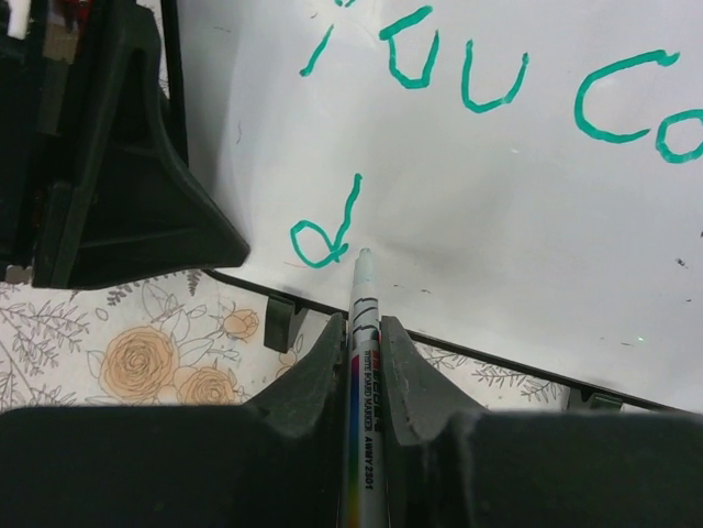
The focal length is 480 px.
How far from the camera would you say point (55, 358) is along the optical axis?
258 millimetres

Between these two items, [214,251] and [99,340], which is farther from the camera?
[99,340]

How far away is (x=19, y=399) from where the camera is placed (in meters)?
0.251

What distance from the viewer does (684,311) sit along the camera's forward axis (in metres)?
0.195

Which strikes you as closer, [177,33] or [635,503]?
[635,503]

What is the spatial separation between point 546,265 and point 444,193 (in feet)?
0.179

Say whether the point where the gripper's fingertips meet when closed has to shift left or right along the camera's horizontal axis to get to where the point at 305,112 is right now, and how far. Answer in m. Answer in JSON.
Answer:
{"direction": "left", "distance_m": 0.022}

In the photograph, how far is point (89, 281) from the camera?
18.3cm

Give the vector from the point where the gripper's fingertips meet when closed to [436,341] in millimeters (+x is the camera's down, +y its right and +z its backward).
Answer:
(19, 38, -90)

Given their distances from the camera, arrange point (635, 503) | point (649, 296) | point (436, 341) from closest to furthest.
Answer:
point (635, 503), point (649, 296), point (436, 341)

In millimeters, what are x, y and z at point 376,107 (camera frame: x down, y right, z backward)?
(-58, 9, -176)

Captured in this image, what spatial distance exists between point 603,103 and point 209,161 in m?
0.155

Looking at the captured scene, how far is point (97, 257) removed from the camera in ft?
0.605

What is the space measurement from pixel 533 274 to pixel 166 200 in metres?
0.153

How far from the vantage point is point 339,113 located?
0.180m

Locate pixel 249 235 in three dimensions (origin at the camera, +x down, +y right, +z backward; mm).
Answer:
(-13, -48, -227)

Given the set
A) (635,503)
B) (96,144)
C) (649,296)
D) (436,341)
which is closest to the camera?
(635,503)

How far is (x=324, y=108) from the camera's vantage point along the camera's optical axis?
0.591 ft

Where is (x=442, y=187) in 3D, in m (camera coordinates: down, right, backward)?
(-0.030, 0.036, -0.188)

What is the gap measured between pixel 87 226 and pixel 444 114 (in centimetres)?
13.3

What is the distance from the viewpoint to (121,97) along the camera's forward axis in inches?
5.58

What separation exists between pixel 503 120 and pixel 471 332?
10.5 cm

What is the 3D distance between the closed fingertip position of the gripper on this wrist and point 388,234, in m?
0.068

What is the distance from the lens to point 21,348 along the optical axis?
0.260m

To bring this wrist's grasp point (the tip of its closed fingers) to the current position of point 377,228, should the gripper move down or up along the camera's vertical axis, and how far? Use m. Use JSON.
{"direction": "up", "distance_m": 0.036}

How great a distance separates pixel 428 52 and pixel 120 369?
0.715ft

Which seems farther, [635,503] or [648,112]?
[648,112]
